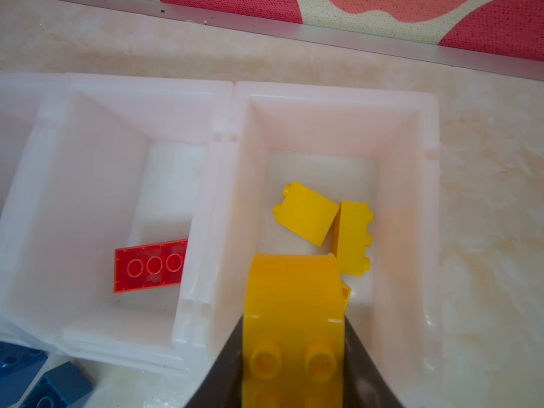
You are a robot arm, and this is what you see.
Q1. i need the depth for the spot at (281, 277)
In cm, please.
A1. 7.7 cm

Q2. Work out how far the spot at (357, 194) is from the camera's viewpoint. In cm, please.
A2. 19.4 cm

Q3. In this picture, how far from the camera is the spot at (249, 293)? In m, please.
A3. 0.075 m

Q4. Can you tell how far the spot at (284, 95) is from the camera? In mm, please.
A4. 137 mm

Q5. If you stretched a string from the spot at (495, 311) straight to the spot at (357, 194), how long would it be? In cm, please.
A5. 13.2 cm

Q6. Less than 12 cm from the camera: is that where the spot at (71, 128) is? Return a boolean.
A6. false

